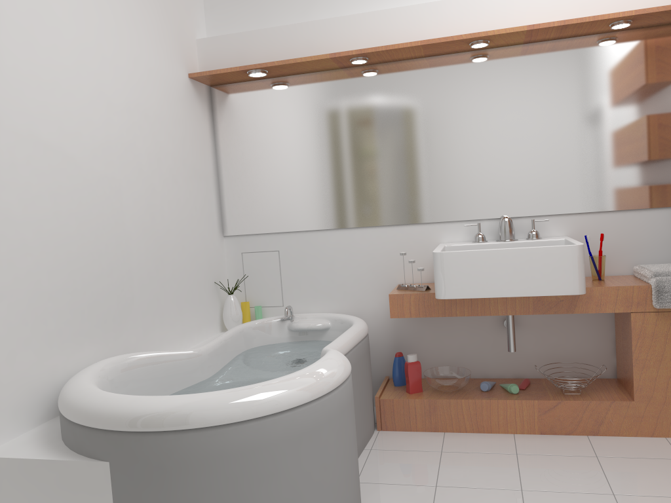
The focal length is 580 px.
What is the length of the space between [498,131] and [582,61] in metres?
0.52

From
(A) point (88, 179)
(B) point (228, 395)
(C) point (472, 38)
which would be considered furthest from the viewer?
(C) point (472, 38)

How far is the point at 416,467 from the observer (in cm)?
254

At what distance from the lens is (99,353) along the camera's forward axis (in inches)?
91.4

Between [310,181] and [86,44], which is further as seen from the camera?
[310,181]

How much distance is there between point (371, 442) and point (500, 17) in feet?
7.21

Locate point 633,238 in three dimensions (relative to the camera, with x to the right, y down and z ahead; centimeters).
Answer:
(151, -7, 295)

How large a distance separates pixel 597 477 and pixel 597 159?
1533 mm

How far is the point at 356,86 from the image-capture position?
3.21m

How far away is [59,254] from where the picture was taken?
7.01ft

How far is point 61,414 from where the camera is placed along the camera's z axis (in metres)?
1.84

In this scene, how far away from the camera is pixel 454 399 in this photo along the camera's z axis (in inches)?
114

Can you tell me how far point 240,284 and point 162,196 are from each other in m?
0.85

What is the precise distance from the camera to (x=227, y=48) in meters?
3.24

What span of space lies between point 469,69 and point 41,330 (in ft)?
7.76

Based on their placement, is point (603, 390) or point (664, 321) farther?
point (603, 390)

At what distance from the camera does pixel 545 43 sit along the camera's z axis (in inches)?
117

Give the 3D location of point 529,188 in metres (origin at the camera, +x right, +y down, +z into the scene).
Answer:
(1.01, -0.33, 3.04)

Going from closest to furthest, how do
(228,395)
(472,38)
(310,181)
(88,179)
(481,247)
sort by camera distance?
(228,395) → (88,179) → (472,38) → (481,247) → (310,181)

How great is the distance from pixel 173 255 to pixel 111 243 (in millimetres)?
496

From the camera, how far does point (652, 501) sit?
7.01 ft

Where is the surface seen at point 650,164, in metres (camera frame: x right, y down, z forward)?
(1.57, -0.43, 2.89)

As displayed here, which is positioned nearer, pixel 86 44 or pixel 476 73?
pixel 86 44
